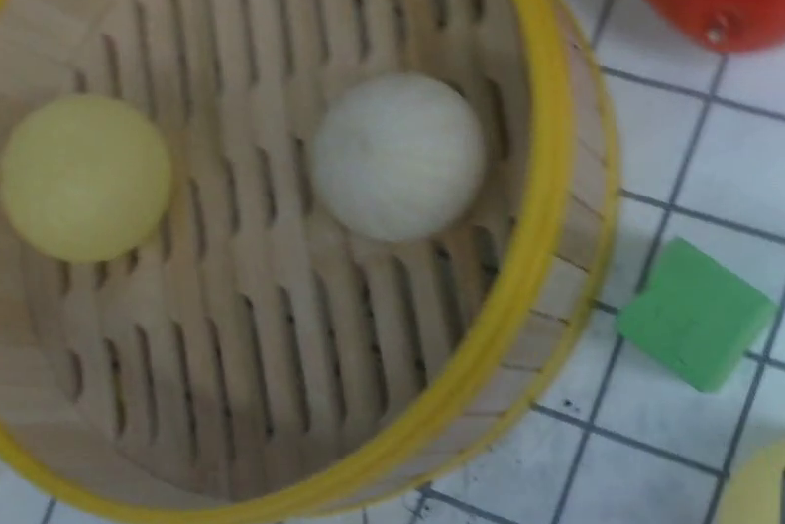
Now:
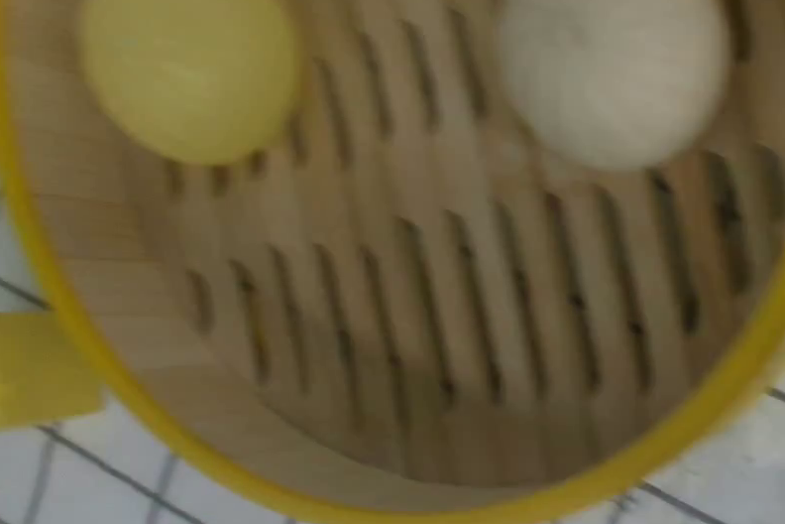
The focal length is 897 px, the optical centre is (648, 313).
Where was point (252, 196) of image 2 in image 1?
[116, 283]
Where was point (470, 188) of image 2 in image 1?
[288, 262]
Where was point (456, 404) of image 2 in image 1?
[274, 436]
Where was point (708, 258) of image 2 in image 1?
[470, 301]
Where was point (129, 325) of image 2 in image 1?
[10, 387]
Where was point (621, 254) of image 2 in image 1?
[407, 304]
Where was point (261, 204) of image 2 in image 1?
[124, 289]
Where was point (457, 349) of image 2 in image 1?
[280, 391]
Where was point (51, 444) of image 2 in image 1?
out of view
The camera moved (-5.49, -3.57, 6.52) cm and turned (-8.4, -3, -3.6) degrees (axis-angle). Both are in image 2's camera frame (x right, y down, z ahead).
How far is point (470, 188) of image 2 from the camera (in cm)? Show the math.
Match in image 1: (288, 262)
Lens distortion: small
Without the rotation = (288, 262) rotated by (8.4, 3, 3.6) degrees = (343, 109)
Disparity in x = 343 - 470 = -127 px
Pixels from centre = 343 - 648 = -305 px
Depth = (focal length * move right - pixels from centre * move ahead) / disparity = (897 * (-5.49) - (-305) * 6.52) / (-127) = (-4924.53 - (-1988.6)) / (-127) = -2935.93 / (-127) = 23.1 cm
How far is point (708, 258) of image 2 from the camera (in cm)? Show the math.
Match in image 1: (470, 301)
Lens distortion: small
Without the rotation = (470, 301) rotated by (8.4, 3, 3.6) degrees = (522, 159)
Disparity in x = 522 - 708 = -186 px
Pixels from centre = 522 - 648 = -126 px
Depth = (focal length * move right - pixels from centre * move ahead) / disparity = (897 * (-5.49) - (-126) * 6.52) / (-186) = (-4924.53 - (-821.52)) / (-186) = -4103.01 / (-186) = 22.1 cm
